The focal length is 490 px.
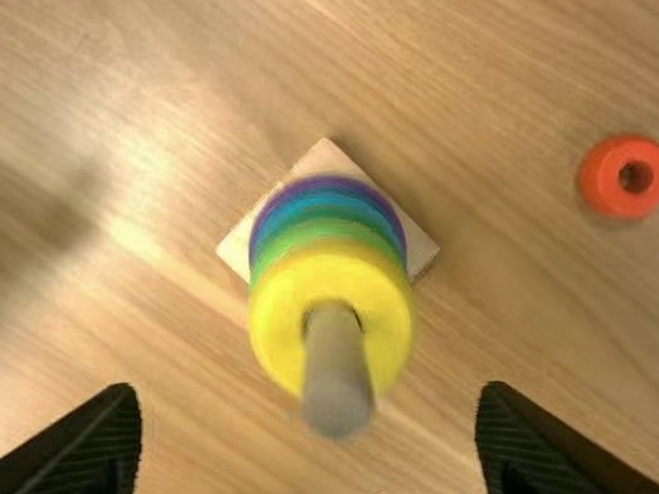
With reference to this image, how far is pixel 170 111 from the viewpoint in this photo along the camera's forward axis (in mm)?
260

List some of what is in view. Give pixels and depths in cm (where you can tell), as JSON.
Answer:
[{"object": "orange ring", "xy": [604, 175]}, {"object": "peg", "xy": [336, 386], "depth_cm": 9.3}]

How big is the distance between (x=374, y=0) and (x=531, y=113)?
0.103m

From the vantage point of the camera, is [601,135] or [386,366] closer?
[386,366]

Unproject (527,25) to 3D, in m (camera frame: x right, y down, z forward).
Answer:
(0.104, -0.116, 0.255)

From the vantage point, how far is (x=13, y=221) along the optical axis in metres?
0.269

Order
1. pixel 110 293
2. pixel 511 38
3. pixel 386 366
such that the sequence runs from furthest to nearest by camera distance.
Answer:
pixel 110 293 > pixel 511 38 > pixel 386 366

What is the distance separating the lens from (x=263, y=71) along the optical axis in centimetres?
25.8

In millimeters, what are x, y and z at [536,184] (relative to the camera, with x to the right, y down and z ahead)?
(112, -34, 270)

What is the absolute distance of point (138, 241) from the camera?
272 millimetres

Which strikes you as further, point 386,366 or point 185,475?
point 185,475

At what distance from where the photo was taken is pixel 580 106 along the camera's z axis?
263mm

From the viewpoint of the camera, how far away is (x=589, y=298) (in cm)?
28.1

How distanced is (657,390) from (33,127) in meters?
0.385

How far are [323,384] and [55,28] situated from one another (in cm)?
26.0

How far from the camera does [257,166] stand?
266 millimetres

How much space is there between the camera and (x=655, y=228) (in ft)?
0.900

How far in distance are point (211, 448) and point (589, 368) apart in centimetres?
22.6
